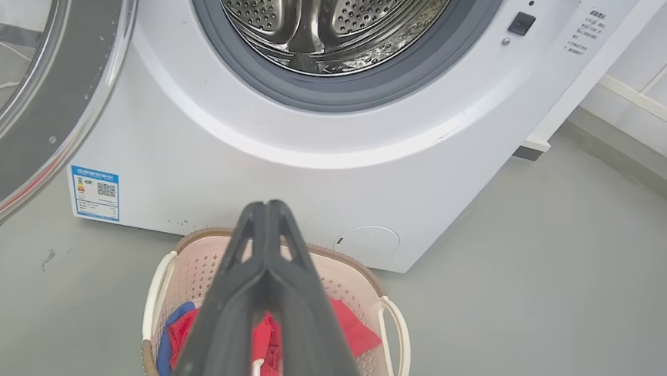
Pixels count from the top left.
the spot at pixel [183, 184] depth from viewpoint: 53.9 centimeters
camera-to-spot at pixel [45, 52] distance: 25.5 centimeters
the spot at pixel [243, 15] depth value: 75.0 centimeters
sensor-to-spot at pixel [230, 45] distance: 42.9 centimeters
distance camera to the spot at pixel [638, 133]: 180.7 centimeters
